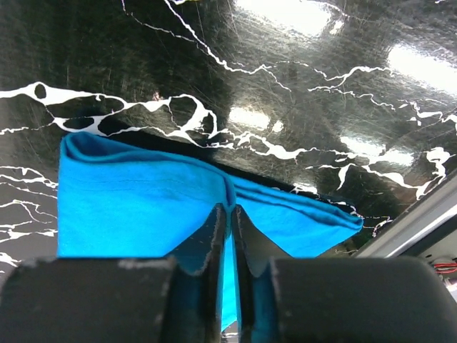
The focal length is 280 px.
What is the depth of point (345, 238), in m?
0.220
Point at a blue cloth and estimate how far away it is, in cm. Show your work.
Position in the image: (132, 201)
Edge pixels: (58, 194), (312, 199)
Span in the image = √((312 - 58)² + (199 - 194)²) = 254 px
Physical span ≈ 15.5 cm
Distance from the camera = focal length · physical span / span in the image = 280 · 15.5 / 254 = 17.1 cm
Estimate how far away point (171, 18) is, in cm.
10.8
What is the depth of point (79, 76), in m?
0.119
